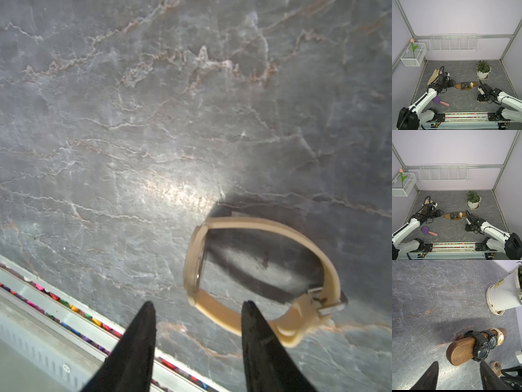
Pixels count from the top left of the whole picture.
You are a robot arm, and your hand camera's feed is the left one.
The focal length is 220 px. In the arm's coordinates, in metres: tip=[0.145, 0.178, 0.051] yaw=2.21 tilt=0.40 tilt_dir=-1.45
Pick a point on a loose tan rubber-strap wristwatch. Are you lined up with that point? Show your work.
Loose tan rubber-strap wristwatch: pixel (255, 222)
Spot straight below the gripper: (222, 260)
Error right in the image ~ 0.019 m
Error up in the image ~ 0.028 m
Image right, in the arm's axes = (cos(yaw), sin(yaw)) = (cos(2.21), sin(2.21)) = (-0.597, 0.803)
Image up, in the arm's axes = (-sin(yaw), cos(yaw)) = (-0.803, -0.597)
Move = error right * image right + error up * image up = 0.019 * (-0.597, 0.803) + 0.028 * (-0.803, -0.597) = (-0.034, -0.001) m
Goal = tip + move = (0.145, 0.178) + (-0.034, -0.001) = (0.111, 0.177) m
Length of the move = sqrt((-0.034)**2 + (-0.001)**2) = 0.034 m
Lined up (within 0.02 m)? 0.034 >= 0.02, so no
